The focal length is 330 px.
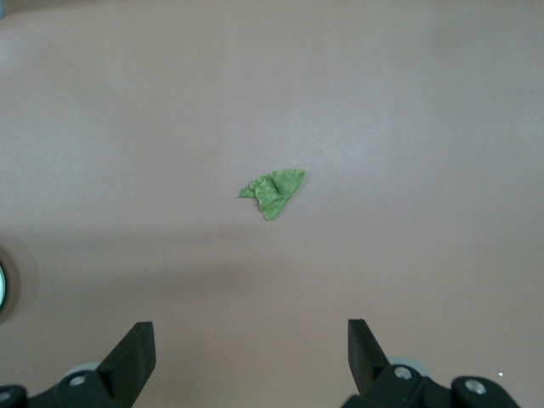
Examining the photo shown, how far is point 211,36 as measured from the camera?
2.082 feet

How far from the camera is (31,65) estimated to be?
2.096 ft

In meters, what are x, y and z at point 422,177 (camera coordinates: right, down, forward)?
(0.297, -0.056, 0.657)

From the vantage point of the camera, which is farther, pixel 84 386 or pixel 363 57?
pixel 363 57

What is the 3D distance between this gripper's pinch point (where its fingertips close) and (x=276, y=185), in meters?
0.504

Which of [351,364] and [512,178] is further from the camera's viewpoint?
[512,178]

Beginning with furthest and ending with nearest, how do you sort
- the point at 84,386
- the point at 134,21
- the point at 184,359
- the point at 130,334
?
1. the point at 184,359
2. the point at 134,21
3. the point at 130,334
4. the point at 84,386

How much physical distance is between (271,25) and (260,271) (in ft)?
1.597

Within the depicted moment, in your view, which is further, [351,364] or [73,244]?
[73,244]

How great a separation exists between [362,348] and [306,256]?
551 millimetres

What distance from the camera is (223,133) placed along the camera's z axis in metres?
0.650

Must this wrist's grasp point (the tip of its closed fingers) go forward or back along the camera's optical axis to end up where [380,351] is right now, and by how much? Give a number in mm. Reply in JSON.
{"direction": "back", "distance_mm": 45}

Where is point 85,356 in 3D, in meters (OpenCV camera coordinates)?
(-0.400, 0.320, 0.690)

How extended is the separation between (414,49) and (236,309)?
629mm

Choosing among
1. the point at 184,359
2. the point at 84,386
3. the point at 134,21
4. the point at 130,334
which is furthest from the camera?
the point at 184,359

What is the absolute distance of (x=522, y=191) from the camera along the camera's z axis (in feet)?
2.161

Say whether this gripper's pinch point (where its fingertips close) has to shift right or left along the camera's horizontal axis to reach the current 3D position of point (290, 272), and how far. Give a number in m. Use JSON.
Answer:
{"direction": "right", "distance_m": 0.044}

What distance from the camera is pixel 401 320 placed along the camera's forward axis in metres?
0.682

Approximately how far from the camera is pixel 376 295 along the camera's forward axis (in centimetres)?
67.8

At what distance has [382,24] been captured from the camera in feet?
2.074

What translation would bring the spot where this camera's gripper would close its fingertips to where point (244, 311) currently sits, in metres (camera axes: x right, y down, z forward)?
(-0.051, 0.160, 0.517)

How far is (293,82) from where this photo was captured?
0.642 m

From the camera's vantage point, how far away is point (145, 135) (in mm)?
650

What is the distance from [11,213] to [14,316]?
217 mm

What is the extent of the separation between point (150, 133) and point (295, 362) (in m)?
0.557

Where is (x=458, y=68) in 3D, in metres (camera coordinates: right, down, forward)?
(0.362, -0.269, 0.639)

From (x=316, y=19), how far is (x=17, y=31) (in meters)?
0.580
